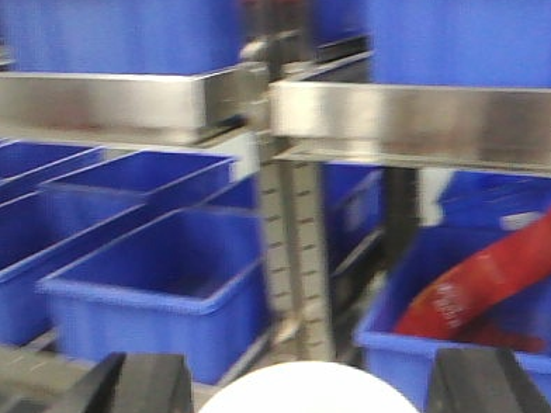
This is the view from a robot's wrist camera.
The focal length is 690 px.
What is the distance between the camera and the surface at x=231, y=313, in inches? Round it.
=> 49 inches
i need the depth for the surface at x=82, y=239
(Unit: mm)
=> 1502 millimetres
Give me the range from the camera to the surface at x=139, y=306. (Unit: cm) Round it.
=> 120 centimetres
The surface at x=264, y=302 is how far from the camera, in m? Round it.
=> 1.36 metres
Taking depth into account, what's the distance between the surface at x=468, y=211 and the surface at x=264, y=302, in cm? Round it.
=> 48 centimetres
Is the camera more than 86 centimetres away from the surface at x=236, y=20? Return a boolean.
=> true
